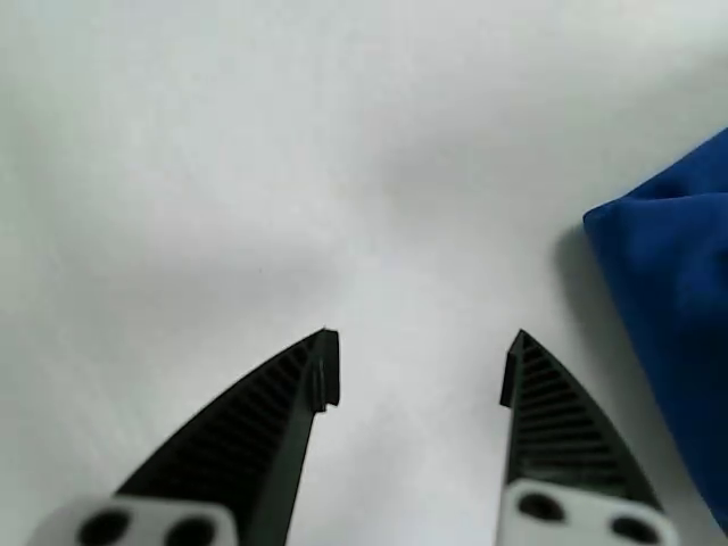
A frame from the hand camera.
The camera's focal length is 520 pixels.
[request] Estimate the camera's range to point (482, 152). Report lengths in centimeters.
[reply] about 17.9 cm
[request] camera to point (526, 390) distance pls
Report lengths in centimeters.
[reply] about 10.4 cm
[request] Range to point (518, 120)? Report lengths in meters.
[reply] about 0.173 m
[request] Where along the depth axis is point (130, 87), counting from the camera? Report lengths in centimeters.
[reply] about 18.9 cm
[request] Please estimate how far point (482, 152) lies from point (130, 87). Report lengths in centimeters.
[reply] about 12.9 cm
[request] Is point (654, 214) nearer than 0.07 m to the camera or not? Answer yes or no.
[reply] no
